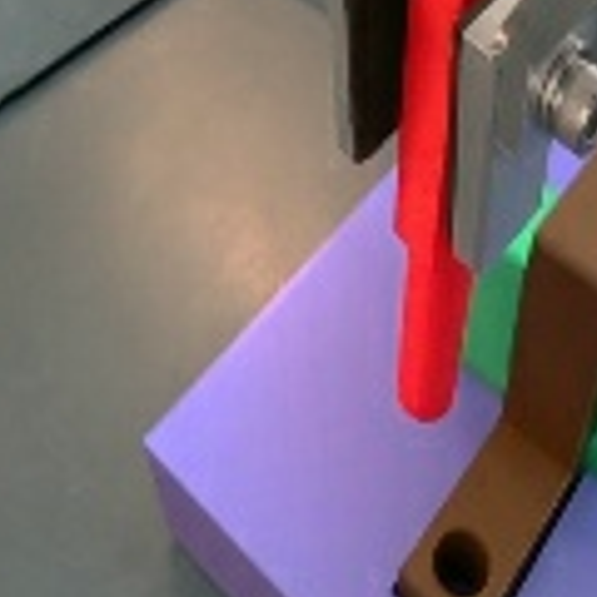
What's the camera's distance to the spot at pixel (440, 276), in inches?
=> Somewhere near 6.6 in.
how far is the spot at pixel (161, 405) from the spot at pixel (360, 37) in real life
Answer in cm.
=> Roughly 24.8 cm.
